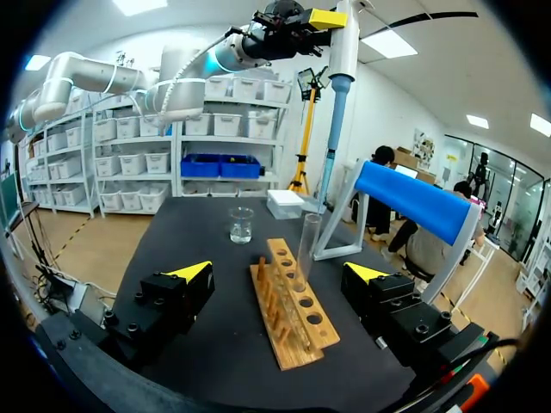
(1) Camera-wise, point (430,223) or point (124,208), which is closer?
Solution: Point (430,223)
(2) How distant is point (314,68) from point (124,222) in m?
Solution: Roughly 3.28 meters
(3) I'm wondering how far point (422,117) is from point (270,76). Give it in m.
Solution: Roughly 3.69 meters
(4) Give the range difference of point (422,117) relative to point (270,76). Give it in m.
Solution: Roughly 0.98 meters
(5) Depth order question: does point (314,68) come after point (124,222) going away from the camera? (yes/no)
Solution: Yes
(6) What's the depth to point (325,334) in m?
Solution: Roughly 0.18 meters
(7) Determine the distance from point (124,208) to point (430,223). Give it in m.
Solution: Roughly 2.53 meters
